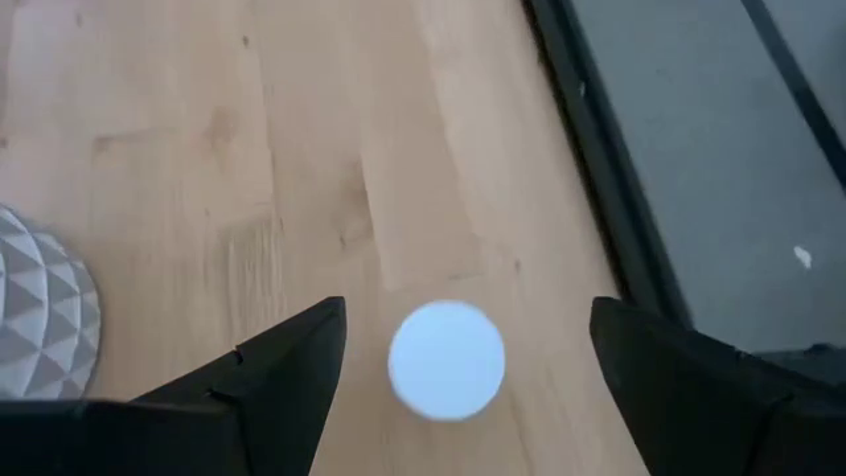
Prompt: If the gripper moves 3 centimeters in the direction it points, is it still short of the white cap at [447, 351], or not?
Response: No

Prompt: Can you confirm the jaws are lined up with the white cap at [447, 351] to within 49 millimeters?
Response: Yes

